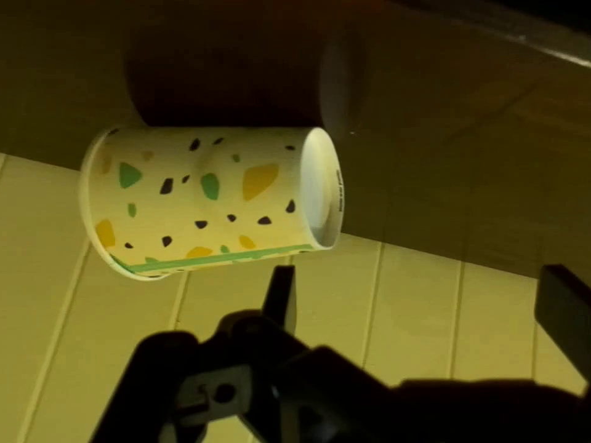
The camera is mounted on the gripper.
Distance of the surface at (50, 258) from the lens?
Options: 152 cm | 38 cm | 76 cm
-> 38 cm
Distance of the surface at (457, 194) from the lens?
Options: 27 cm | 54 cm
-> 27 cm
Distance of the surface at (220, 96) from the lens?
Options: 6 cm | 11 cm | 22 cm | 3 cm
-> 22 cm
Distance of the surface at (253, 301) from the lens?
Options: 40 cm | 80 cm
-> 40 cm
